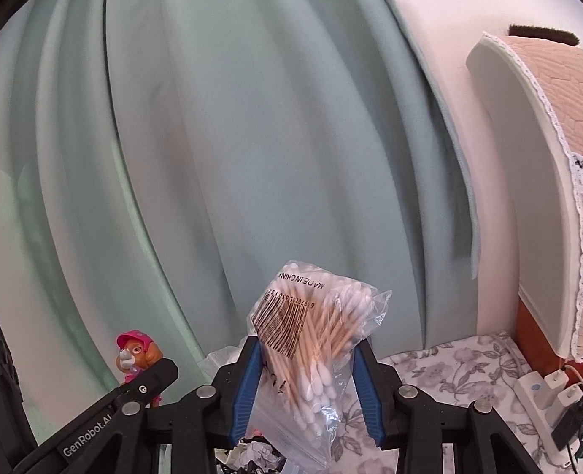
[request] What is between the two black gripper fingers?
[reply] a clear bag of cotton swabs
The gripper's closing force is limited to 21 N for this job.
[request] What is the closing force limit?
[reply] 21 N
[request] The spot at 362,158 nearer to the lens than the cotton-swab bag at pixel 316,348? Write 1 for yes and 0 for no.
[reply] 0
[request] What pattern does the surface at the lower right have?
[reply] grey and white marbled
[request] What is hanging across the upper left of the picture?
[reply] It is a pale grey-blue curtain.
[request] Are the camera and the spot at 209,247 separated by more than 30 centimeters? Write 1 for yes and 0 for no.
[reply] 1
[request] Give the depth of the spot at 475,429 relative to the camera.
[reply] It's about 4.2 centimeters away.
